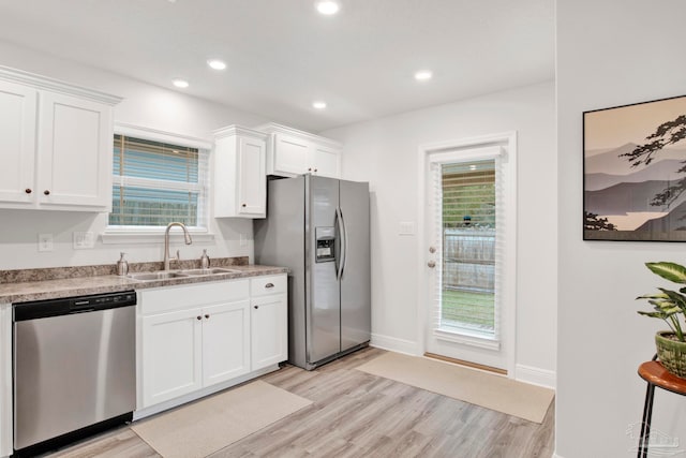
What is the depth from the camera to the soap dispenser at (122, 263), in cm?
298.2
